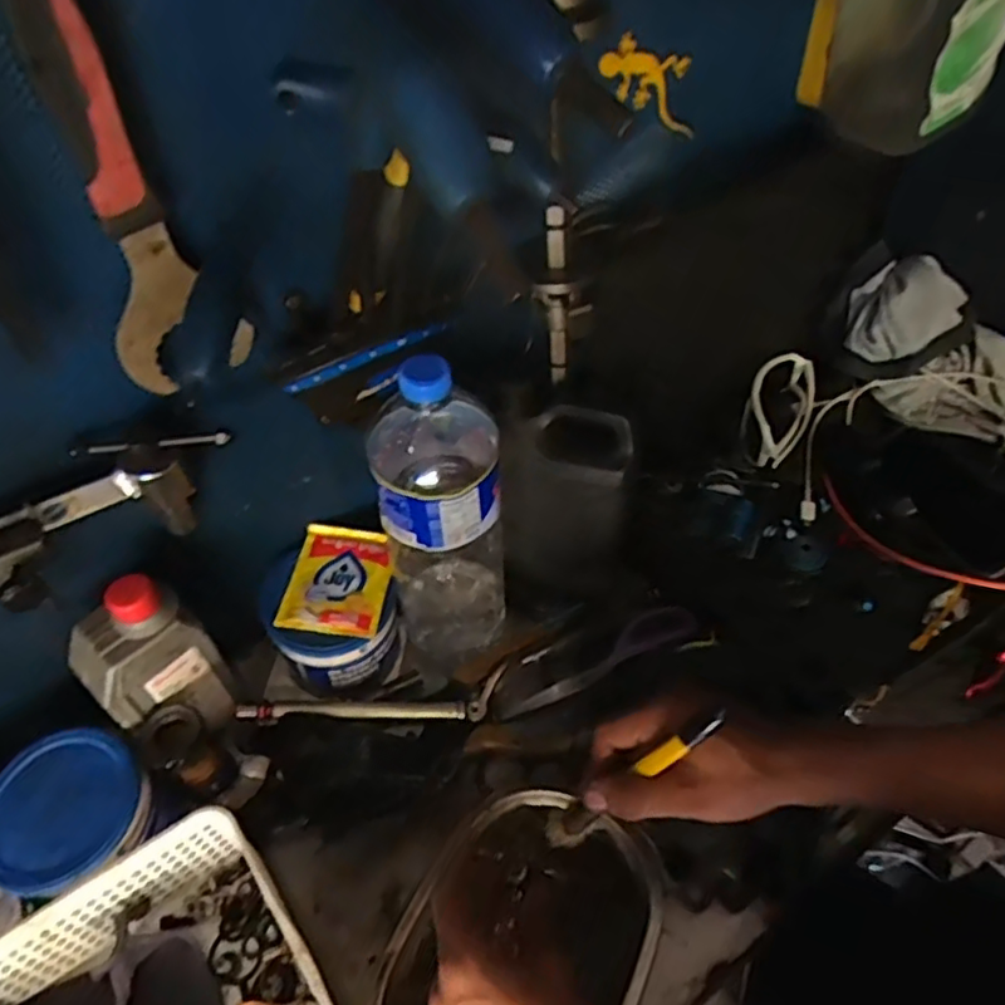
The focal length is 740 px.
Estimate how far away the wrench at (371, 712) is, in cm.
60.4
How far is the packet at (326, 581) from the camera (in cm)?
60.1
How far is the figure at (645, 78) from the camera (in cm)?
55.7
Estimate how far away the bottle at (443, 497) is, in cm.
56.2
